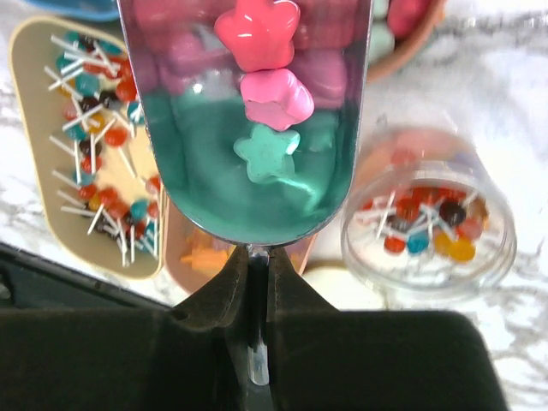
Q1. What's the camera's distance to point x=210, y=149?
a. 18.4 cm
b. 10.5 cm
c. 32.1 cm
A1. b

Q2. How much farther from the camera is point x=50, y=292 than point x=40, y=189?
a. 36.2 cm
b. 7.6 cm
c. 16.6 cm
A2. c

Q3. How much distance separates the camera from point x=50, y=102?
a. 37.4 cm
b. 22.5 cm
A3. b

Q4. Point x=206, y=240 — depth?
a. 26.6 cm
b. 18.6 cm
A4. a

Q5. Find which of point x=370, y=233 and point x=207, y=169 lies farther from the camera.
a. point x=370, y=233
b. point x=207, y=169
A5. a

